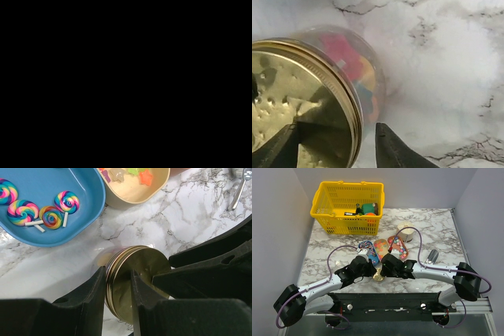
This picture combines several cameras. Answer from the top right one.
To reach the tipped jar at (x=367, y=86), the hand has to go right.
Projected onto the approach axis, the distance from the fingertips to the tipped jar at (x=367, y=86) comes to 0.03 m.
